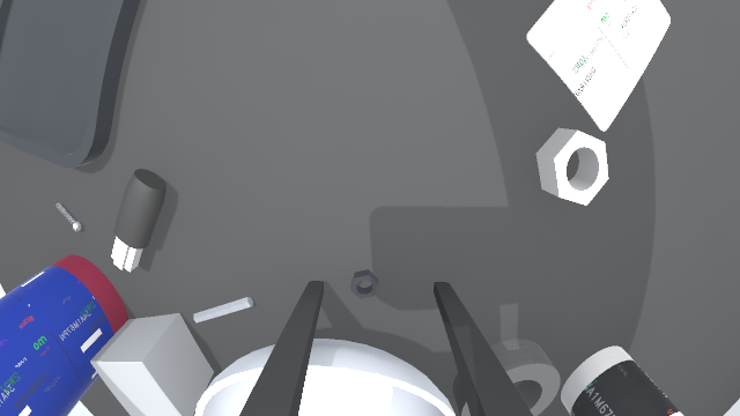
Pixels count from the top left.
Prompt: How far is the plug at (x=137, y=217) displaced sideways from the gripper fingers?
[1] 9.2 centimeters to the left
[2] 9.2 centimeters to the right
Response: 1

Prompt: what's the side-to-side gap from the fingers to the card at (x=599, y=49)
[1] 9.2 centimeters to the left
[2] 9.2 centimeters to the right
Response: 2

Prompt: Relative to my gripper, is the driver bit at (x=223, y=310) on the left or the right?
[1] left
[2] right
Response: 1

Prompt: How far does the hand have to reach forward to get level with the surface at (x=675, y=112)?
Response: 0.8 centimeters

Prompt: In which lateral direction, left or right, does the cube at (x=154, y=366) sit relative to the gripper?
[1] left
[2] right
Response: 1

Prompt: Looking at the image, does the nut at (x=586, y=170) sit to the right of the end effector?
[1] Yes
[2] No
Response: 1

